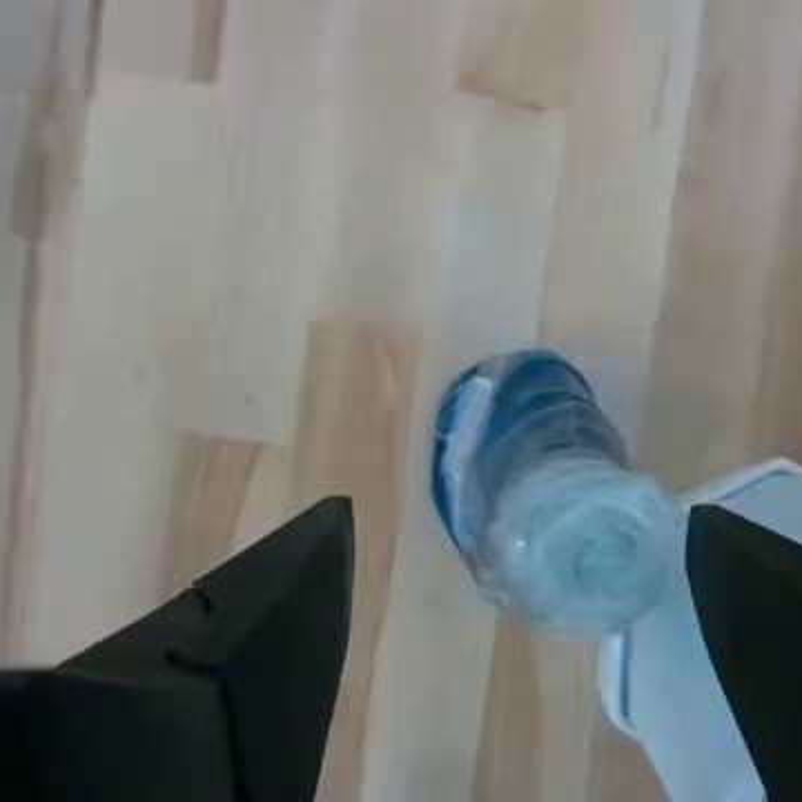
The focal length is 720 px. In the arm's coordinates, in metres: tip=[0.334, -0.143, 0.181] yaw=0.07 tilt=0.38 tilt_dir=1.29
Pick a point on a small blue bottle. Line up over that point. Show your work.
Small blue bottle: pixel (531, 495)
Spot straight below the gripper: (512, 519)
Offset right in the picture: about 0.004 m
Offset up in the picture: about 0.004 m
Picture right, in the arm's axes = (cos(yaw), sin(yaw)) = (cos(0.07), sin(0.07)) = (0.998, 0.070)
Picture up, in the arm's axes = (-sin(yaw), cos(yaw)) = (-0.070, 0.998)
Move = offset right * picture right + offset up * picture up = 0.004 * (0.998, 0.070) + 0.004 * (-0.070, 0.998) = (0.004, 0.004) m
Goal = tip + move = (0.334, -0.143) + (0.004, 0.004) = (0.338, -0.139) m
Length of the move = sqrt(0.004^2 + 0.004^2) = 0.006 m
Lined up before the move (within 0.02 m)? 0.006 < 0.02, so yes
